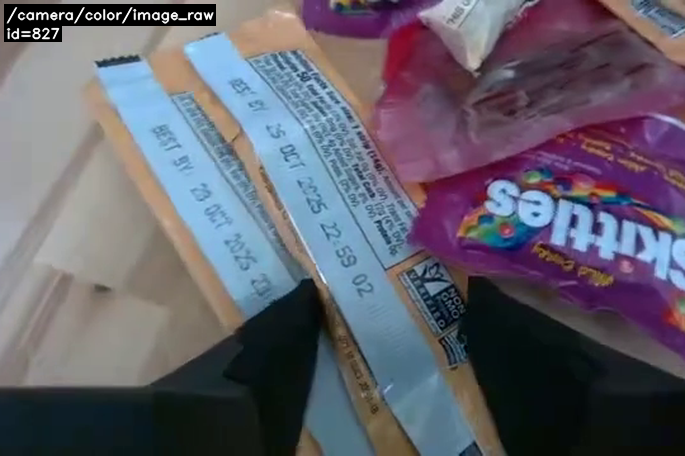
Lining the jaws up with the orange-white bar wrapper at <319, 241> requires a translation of 19 mm to the left and 16 mm up.
